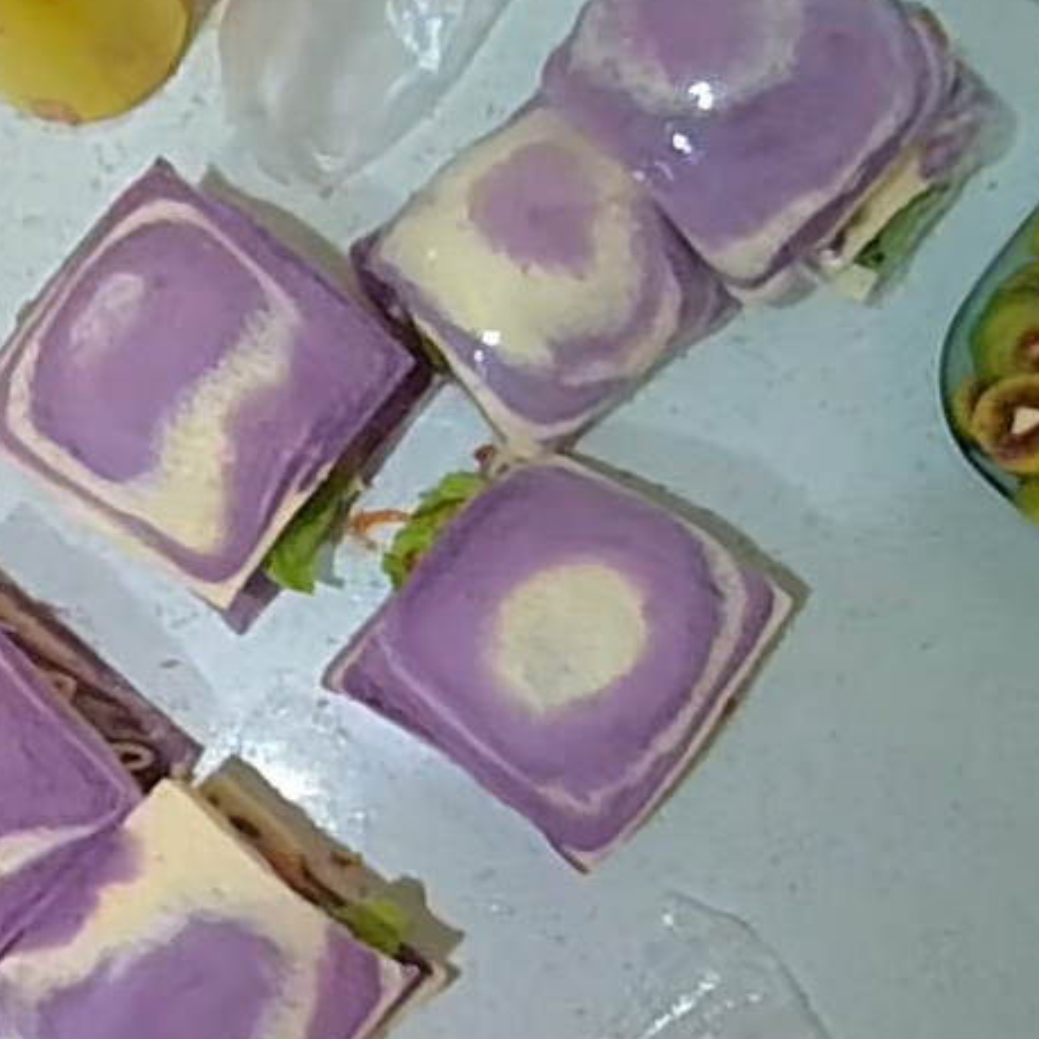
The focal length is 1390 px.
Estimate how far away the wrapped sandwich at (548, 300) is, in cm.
49.0
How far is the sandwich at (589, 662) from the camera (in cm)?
48.8
